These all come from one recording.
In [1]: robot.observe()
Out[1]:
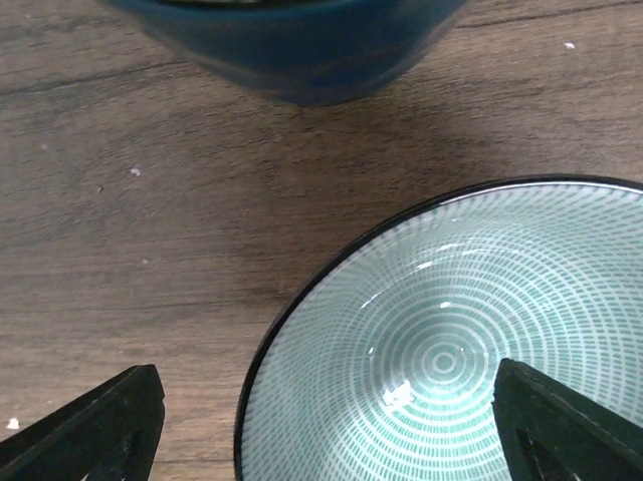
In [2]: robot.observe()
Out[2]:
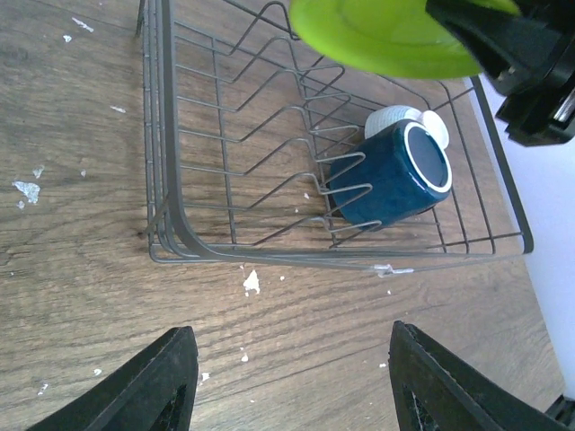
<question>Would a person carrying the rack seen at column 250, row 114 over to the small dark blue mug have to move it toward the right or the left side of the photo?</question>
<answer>right</answer>
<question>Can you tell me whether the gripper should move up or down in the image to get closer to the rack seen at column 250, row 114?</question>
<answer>up</answer>
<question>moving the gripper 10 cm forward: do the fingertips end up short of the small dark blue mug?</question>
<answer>yes</answer>
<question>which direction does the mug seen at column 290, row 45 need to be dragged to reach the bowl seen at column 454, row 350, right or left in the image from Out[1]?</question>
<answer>right</answer>
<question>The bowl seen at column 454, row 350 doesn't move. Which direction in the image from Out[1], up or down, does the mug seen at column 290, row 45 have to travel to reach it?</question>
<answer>down</answer>
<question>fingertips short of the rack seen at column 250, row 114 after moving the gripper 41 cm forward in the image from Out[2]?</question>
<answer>no</answer>
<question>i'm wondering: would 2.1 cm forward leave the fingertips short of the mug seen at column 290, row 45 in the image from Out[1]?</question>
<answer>yes</answer>
